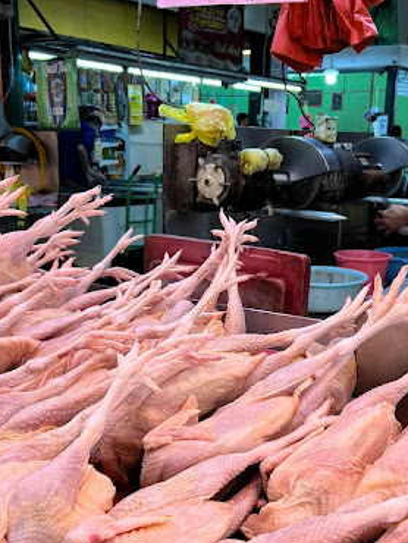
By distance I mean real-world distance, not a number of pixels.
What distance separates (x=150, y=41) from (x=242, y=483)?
12.1 metres

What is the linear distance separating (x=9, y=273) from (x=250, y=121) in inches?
459

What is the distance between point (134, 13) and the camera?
12253mm

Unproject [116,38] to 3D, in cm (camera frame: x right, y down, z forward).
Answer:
(-153, -407, 1198)

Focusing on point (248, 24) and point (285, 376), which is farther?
point (248, 24)

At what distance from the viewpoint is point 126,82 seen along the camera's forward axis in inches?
469

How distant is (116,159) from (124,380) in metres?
10.8

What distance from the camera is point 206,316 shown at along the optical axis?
2132mm

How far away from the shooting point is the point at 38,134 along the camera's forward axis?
8.17 meters

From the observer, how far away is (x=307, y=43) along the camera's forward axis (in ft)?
11.8

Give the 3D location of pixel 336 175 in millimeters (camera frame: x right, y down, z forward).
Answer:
(1081, -773, 5376)

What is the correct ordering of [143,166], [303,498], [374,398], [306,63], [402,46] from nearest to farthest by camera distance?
[303,498] → [374,398] → [306,63] → [143,166] → [402,46]

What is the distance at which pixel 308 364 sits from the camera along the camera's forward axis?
1.71 m

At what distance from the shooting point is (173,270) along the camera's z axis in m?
2.49

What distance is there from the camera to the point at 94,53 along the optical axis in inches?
352

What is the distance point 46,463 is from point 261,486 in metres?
0.48

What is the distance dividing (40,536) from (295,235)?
13.6 feet

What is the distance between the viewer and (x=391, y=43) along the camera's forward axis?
15.1 meters

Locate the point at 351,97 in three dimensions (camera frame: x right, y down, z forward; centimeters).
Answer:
(375, -438, 1694)

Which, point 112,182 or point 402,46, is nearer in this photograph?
point 112,182

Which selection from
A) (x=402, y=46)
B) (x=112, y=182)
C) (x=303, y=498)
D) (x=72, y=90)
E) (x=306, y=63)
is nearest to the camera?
(x=303, y=498)

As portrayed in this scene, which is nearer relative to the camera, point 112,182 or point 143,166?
point 112,182

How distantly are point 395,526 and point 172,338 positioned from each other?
757 millimetres
